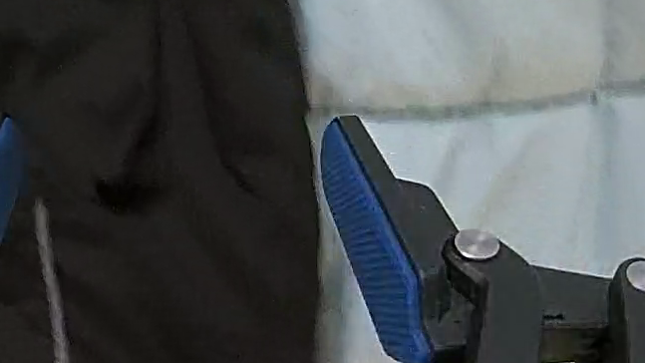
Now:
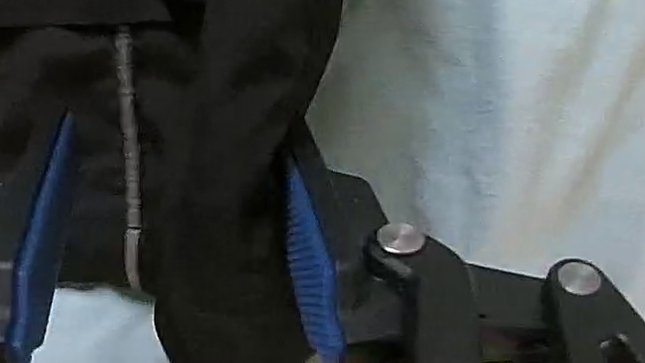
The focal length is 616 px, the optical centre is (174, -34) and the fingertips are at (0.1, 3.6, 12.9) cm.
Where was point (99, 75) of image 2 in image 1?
[22, 237]
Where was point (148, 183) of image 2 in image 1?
[75, 326]
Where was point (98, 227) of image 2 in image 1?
[33, 362]
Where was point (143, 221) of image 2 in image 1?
[71, 356]
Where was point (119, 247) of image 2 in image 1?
out of view
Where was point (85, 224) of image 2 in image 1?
[22, 360]
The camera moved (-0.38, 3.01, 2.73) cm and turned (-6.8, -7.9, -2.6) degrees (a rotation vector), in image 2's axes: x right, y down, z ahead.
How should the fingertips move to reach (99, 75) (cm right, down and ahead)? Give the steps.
In image 1: (22, 237)
Lens distortion: too large to triangulate
Depth: about 15.2 cm
Right of the camera = (x - centre x) * depth / focal length = (99 - 174) * 15.2 / 616 = -1.9 cm
Down from the camera = (y - centre y) * depth / focal length = (75 - (-34)) * 15.2 / 616 = 2.7 cm
Offset = (right, down, depth) - fingertips = (-1.9, 2.7, 15.2) - (0.1, 3.6, 12.9) = (-2.0, -0.9, 2.3) cm
Between the fingers? no
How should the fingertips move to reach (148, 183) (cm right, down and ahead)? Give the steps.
In image 1: (75, 326)
Lens distortion: too large to triangulate
Depth: about 14.1 cm
Right of the camera: about -0.6 cm
Down from the camera: about 5.2 cm
Offset = (right, down, depth) - fingertips = (-0.6, 5.2, 14.1) - (0.1, 3.6, 12.9) = (-0.7, 1.6, 1.2) cm
Between the fingers? no
